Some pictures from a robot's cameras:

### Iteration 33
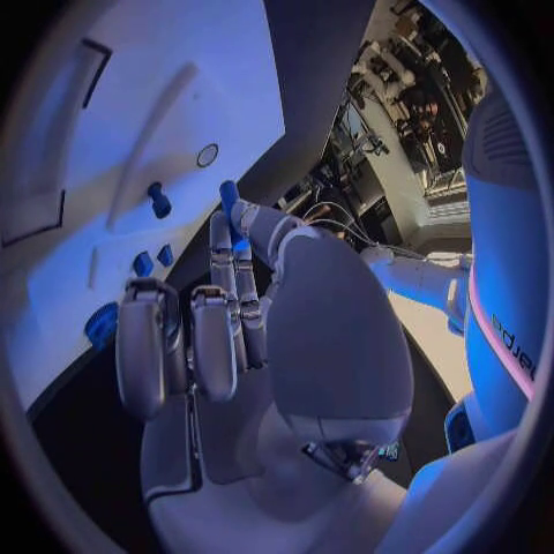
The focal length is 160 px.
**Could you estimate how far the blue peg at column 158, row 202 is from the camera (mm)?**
91

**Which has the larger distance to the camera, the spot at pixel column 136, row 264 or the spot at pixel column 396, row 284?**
spot at pixel column 396, row 284

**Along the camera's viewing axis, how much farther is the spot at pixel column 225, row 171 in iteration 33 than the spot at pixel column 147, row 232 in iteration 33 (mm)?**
38

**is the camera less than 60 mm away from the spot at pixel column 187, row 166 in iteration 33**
No


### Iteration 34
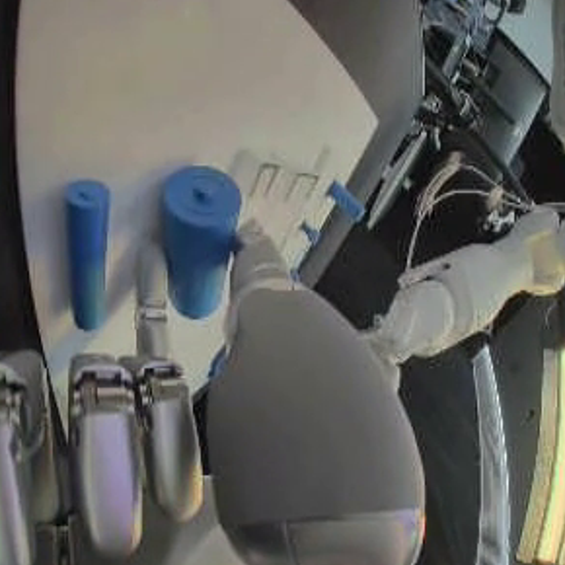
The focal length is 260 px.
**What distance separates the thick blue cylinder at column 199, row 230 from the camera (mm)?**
100

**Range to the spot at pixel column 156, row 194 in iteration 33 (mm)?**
90


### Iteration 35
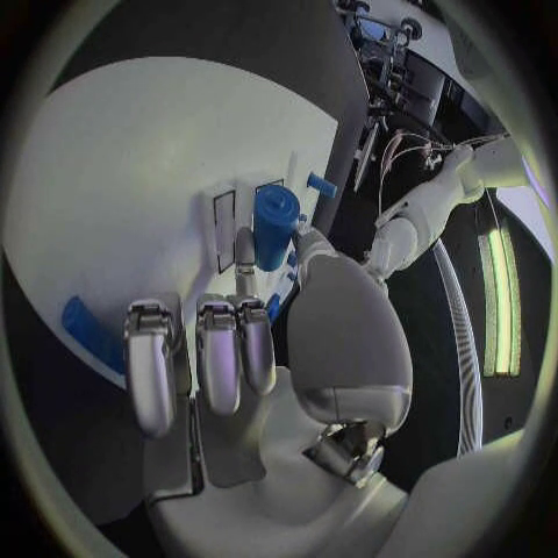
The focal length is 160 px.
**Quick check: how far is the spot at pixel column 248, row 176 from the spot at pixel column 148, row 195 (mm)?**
79

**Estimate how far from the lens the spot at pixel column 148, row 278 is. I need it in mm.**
81

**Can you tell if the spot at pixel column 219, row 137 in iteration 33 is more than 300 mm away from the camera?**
No

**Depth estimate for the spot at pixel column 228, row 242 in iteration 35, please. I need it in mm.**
119

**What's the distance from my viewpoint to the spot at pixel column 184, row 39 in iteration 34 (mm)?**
74

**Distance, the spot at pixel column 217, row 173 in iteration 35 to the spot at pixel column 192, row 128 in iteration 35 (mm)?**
32

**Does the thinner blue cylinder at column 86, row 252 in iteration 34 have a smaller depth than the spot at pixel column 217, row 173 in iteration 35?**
Yes

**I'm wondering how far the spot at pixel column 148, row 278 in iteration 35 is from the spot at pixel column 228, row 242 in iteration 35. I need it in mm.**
63

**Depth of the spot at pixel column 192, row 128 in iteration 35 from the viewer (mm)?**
64

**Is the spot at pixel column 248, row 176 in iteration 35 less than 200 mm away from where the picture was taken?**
Yes

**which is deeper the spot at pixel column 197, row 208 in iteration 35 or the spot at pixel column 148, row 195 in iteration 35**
spot at pixel column 197, row 208 in iteration 35

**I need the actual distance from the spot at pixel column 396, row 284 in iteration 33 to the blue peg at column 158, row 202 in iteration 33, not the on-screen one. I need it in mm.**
510

